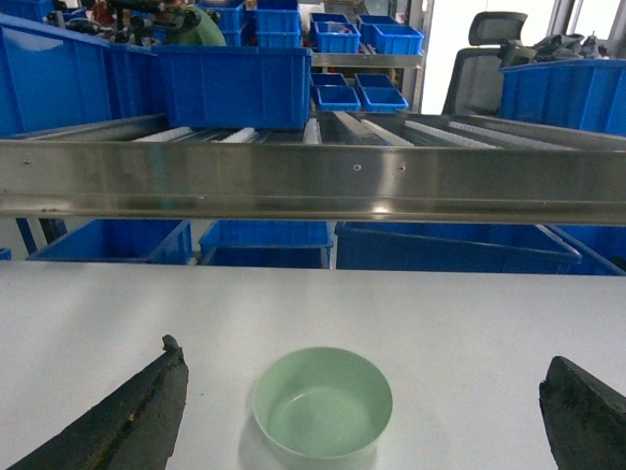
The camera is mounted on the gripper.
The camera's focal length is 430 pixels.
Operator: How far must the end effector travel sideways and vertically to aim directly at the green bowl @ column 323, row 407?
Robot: Left 18mm, down 251mm.
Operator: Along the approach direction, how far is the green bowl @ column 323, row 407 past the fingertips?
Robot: 211mm.
